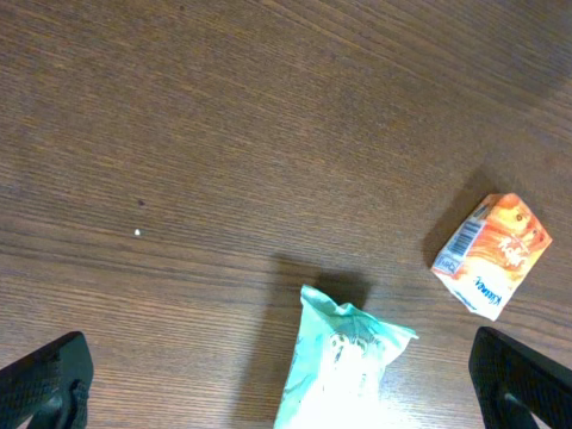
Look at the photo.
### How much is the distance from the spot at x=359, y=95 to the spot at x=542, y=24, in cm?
15.8 centimeters

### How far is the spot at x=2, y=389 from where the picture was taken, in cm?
6.6 centimeters

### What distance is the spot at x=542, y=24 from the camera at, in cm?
28.0 centimeters

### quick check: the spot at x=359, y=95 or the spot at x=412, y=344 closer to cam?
The spot at x=359, y=95

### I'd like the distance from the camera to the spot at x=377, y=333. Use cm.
23.5 centimeters

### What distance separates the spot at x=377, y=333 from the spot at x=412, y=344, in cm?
6.5 centimeters

